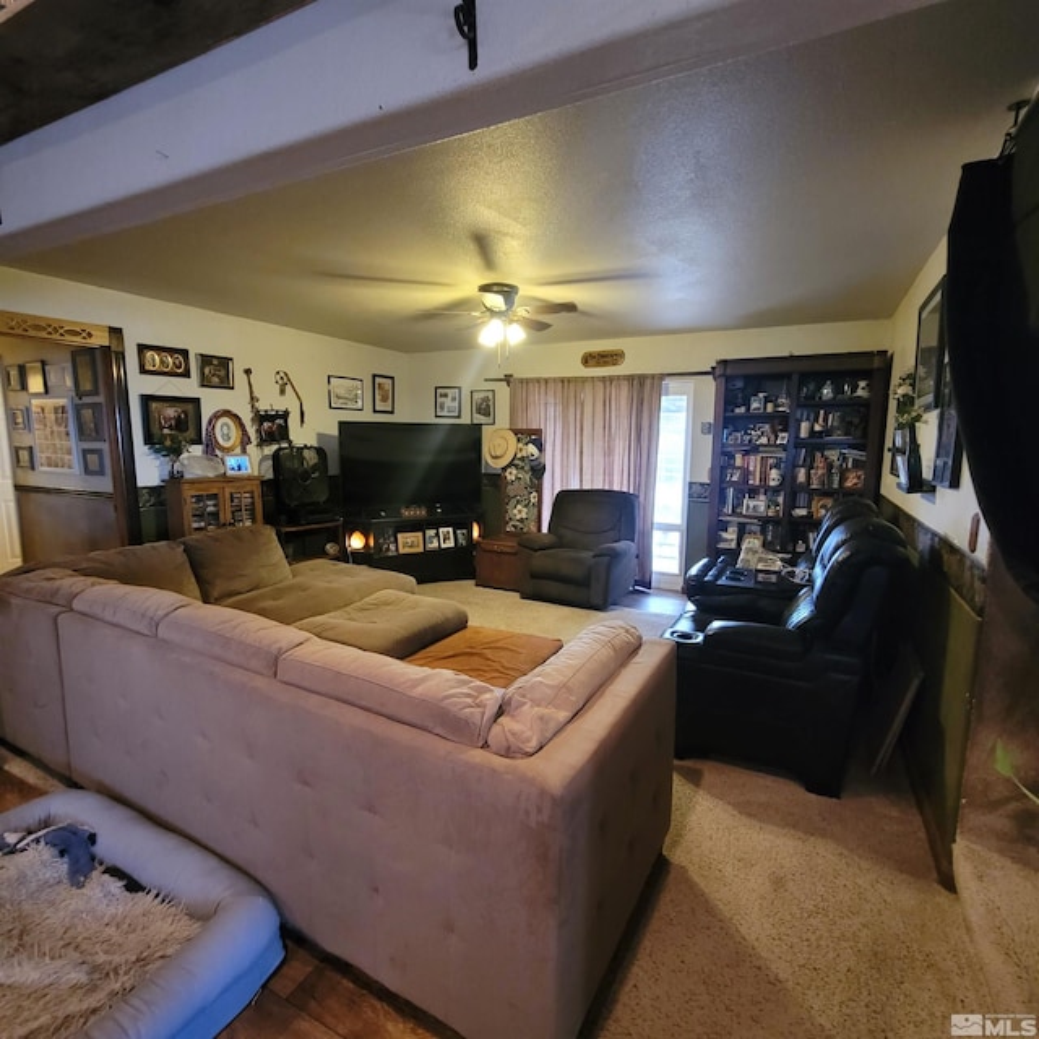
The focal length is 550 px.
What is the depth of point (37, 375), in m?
4.711
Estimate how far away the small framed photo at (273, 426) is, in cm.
480.1
